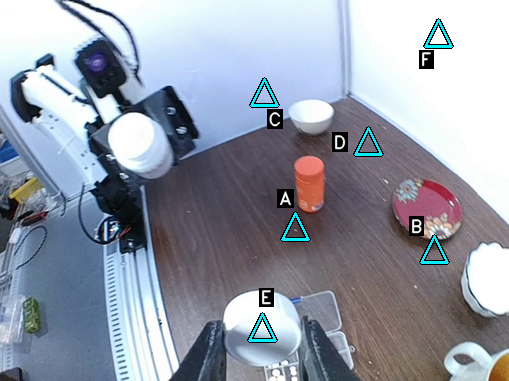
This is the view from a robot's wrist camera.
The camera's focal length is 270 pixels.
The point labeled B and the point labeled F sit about 18.5 inches from each other.
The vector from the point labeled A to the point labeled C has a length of 17.7 inches.
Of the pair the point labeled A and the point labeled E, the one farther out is the point labeled A.
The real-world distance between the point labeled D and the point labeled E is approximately 26.4 inches.
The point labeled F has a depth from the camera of 17.4 inches.
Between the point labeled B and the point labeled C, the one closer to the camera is the point labeled B.
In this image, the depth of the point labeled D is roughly 26.1 inches.
